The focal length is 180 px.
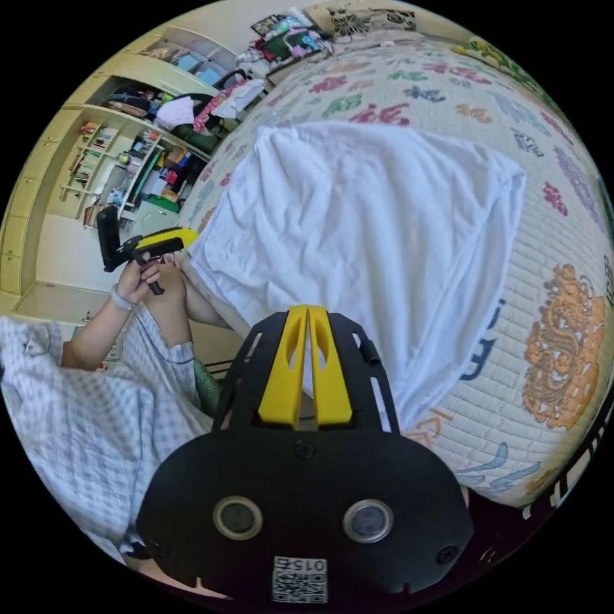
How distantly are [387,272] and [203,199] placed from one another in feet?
2.018

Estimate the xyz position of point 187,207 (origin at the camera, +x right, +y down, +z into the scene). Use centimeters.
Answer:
(-48.5, -42.1, 55.5)

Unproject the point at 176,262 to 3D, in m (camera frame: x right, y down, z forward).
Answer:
(-0.445, -0.168, 0.497)

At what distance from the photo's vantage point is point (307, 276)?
0.209 meters

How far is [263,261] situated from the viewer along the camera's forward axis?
253mm

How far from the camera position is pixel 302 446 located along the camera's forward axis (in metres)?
0.046

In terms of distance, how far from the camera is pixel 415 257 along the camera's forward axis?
0.149 meters

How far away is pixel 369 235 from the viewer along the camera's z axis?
17.2 centimetres

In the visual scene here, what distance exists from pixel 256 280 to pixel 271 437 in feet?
0.778

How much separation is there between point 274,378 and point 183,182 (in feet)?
9.326

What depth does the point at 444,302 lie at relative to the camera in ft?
0.434

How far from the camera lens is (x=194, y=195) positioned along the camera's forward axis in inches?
21.30

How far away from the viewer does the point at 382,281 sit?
16.3cm

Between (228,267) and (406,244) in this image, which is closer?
(406,244)

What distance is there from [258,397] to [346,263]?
15.9 centimetres

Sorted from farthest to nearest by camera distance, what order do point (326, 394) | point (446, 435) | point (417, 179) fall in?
1. point (417, 179)
2. point (446, 435)
3. point (326, 394)

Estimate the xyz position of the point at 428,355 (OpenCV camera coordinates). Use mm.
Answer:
(107, 38, 136)

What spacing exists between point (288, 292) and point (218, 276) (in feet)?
0.619

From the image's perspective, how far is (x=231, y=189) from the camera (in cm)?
34.8

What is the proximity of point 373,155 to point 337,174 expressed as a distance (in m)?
0.058

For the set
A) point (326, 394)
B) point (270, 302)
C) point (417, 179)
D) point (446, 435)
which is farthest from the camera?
point (270, 302)

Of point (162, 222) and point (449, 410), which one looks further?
point (162, 222)
